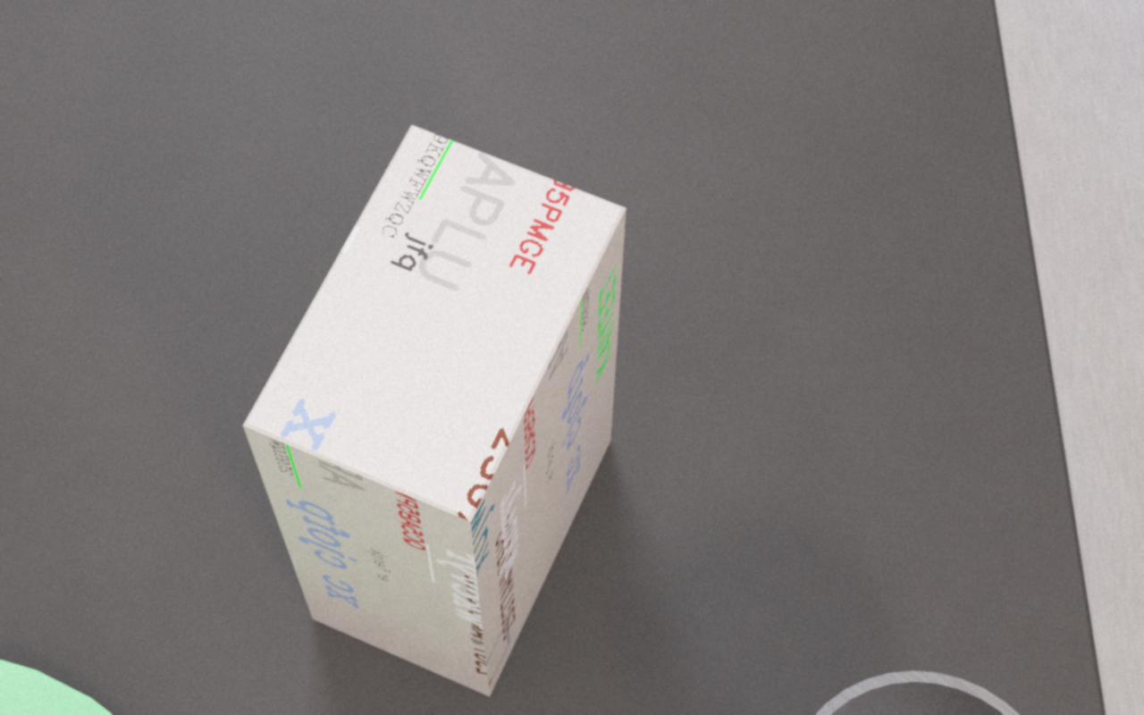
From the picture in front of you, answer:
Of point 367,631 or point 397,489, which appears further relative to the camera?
point 367,631

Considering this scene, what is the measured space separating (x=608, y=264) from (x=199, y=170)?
0.233 m

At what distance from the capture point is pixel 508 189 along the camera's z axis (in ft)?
1.712

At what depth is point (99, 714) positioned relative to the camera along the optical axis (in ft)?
1.987

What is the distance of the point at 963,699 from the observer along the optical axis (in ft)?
1.757

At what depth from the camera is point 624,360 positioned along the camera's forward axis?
2.217ft

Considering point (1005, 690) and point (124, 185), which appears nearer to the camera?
point (1005, 690)

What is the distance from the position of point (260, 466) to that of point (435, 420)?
0.178 feet

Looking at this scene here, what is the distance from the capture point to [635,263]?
0.692 m

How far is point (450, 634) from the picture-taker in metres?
0.580

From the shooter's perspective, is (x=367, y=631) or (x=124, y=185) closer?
(x=367, y=631)

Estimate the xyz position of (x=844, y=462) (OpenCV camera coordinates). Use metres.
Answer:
(0.091, 0.035, 0.660)

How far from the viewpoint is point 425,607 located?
22.29 inches

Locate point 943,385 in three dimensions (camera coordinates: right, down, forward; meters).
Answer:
(0.127, 0.010, 0.673)

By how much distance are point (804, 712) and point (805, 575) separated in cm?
4.6

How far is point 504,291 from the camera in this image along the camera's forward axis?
509mm

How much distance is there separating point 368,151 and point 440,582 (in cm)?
22.2
